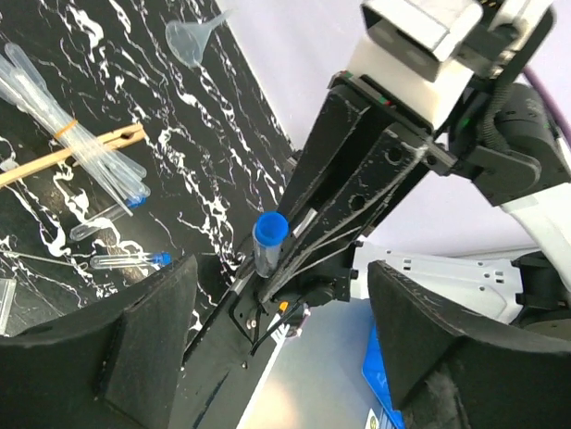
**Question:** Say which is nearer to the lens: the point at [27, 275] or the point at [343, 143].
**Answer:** the point at [343, 143]

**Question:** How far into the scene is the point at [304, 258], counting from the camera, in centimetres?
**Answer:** ~21.6 cm

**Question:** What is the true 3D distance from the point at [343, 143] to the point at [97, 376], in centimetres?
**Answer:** ~15.8 cm

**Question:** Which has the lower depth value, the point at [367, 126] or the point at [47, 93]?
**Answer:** the point at [367, 126]

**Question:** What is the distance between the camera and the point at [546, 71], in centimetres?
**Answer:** ~52.5 cm

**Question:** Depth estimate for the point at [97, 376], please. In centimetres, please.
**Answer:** ~6.9 cm

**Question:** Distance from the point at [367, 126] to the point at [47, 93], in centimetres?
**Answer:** ~28.3 cm

